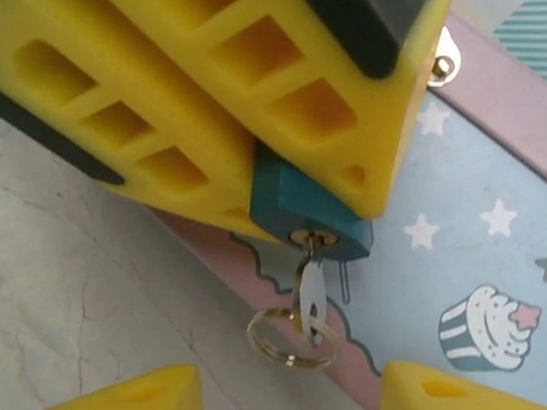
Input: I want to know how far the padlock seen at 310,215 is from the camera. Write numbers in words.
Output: Nine centimetres
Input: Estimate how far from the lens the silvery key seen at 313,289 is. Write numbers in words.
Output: Ten centimetres
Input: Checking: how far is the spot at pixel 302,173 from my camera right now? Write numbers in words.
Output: Eight centimetres
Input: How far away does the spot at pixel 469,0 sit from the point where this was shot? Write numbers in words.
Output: Fifty-six centimetres
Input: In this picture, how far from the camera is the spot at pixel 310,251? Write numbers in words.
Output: Nine centimetres
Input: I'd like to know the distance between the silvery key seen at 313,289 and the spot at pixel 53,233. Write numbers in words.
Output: Thirteen centimetres
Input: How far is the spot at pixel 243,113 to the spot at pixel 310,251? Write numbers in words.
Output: Three centimetres
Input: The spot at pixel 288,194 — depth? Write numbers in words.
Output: Eight centimetres
